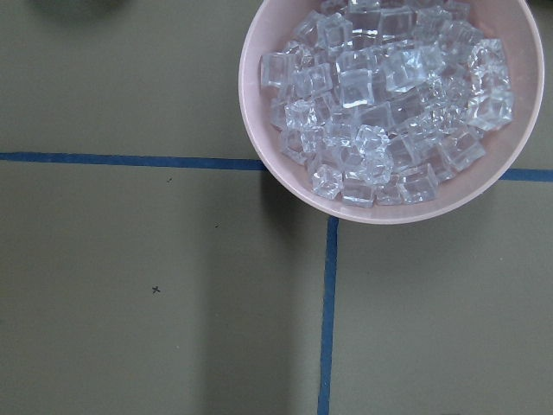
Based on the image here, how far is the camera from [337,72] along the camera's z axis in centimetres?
31.1

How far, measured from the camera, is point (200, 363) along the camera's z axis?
38.1cm

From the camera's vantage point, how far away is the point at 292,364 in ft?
1.214

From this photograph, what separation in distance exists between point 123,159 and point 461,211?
1.065 ft

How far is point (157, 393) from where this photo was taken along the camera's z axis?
1.266 ft

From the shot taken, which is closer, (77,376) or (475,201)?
(475,201)

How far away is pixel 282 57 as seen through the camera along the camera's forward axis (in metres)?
0.316

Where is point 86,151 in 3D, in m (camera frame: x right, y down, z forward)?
(-0.193, -0.055, 0.404)

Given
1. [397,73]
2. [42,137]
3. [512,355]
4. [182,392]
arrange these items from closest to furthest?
1. [397,73]
2. [512,355]
3. [182,392]
4. [42,137]

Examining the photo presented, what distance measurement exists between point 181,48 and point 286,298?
0.863ft

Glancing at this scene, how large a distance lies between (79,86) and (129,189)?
0.391 feet

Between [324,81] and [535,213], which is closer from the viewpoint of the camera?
[324,81]

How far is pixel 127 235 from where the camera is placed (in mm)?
395

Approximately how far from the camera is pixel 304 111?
31.6 centimetres

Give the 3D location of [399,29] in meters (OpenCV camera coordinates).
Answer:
(0.093, -0.135, 0.305)

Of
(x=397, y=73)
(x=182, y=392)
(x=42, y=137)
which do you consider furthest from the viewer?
(x=42, y=137)

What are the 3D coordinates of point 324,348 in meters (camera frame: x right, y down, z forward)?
(0.043, 0.131, 0.367)

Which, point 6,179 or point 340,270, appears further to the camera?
point 6,179

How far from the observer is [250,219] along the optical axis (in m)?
0.380

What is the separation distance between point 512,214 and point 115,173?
373 millimetres

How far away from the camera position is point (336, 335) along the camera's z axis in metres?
0.366

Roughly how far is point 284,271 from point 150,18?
28.3 centimetres

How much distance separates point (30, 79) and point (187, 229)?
23.2 centimetres
